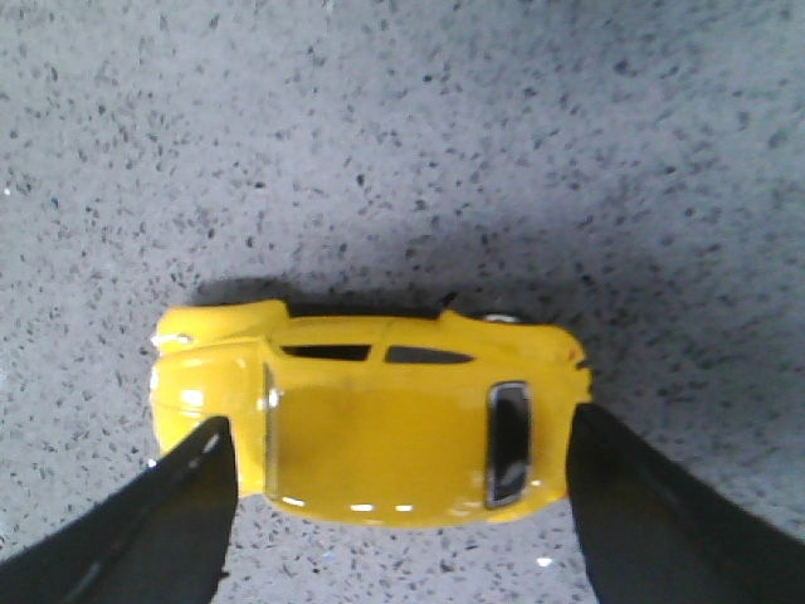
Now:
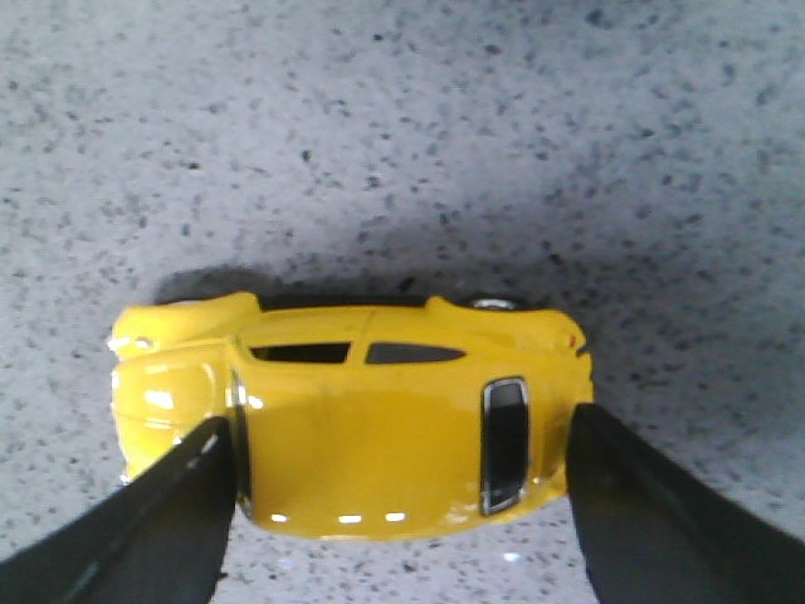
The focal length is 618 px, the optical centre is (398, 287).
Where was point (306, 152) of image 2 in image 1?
[360, 177]
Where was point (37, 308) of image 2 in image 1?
[109, 308]
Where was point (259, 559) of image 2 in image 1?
[304, 552]
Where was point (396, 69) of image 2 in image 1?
[444, 107]
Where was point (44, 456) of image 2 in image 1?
[107, 444]
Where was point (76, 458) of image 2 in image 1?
[136, 448]
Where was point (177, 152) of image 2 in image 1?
[246, 173]
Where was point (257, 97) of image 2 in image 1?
[318, 127]
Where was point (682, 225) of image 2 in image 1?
[703, 254]
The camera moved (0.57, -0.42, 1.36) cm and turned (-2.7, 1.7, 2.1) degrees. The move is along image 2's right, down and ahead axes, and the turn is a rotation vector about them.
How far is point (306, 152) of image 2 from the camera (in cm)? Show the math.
In image 1: (360, 177)
Lens distortion: small
Corrected for the turn = (360, 177) rotated by (2.7, -1.7, -2.1) degrees = (337, 148)
Shift in x = 337 - 306 = 31 px
Pixels from centre = 337 - 398 = -61 px
Depth = (focal length * move right - pixels from centre * move ahead) / shift = (618 * 0.57 - (-61) * 1.36) / 31 = (352.26 - (-82.96)) / 31 = 435.22 / 31 = 14.0 cm
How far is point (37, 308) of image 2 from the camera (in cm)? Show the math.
In image 1: (109, 308)
Lens distortion: small
Corrected for the turn = (109, 308) rotated by (2.7, -1.7, -2.1) degrees = (87, 290)
Shift in x = 87 - 37 = 50 px
Pixels from centre = 87 - 398 = -311 px
Depth = (focal length * move right - pixels from centre * move ahead) / shift = (618 * 0.57 - (-311) * 1.36) / 50 = (352.26 - (-422.96)) / 50 = 775.22 / 50 = 15.5 cm
